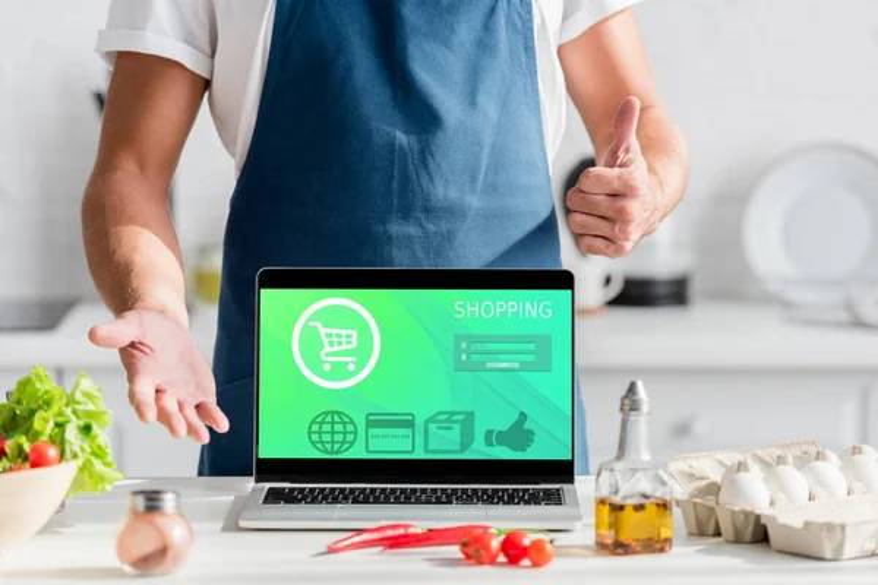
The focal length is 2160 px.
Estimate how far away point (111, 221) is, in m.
2.36
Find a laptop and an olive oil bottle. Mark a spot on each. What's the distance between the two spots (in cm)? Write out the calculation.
Laptop: pixel (414, 399), depth ≈ 210.8 cm
Olive oil bottle: pixel (634, 489), depth ≈ 193.4 cm
Offset in the image plane ≈ 21.1 cm
Depth offset = 210.8 − 193.4 = 17.4 cm
Total distance = √(offset in the image plane² + depth offset²) = √(21.1² + 17.4²) = 27.3 cm
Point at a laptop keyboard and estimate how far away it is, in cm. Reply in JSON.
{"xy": [417, 496], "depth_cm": 207.8}
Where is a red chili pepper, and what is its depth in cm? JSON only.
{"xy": [438, 537], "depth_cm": 195.5}
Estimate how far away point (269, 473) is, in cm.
211.2
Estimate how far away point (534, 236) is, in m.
2.51
